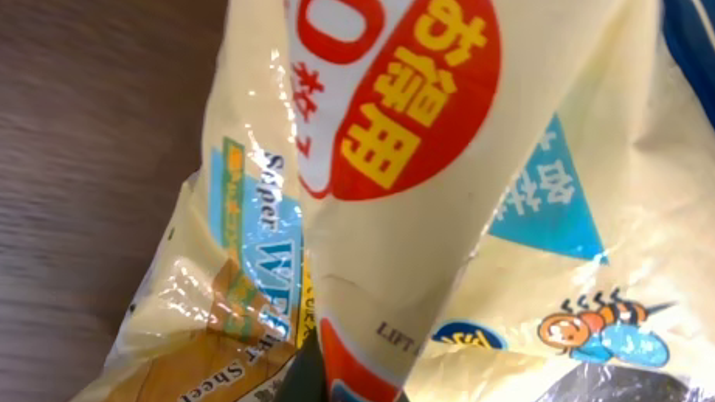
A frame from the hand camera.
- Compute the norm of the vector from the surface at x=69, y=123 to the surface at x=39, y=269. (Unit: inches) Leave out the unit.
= 1.6
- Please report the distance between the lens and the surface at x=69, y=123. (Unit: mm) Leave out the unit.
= 114
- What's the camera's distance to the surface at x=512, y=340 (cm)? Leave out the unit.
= 10.0
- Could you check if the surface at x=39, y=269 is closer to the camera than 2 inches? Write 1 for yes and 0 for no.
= 0
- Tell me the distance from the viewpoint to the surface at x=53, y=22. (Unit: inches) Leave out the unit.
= 4.2
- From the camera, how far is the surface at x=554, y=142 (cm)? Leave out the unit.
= 8.5
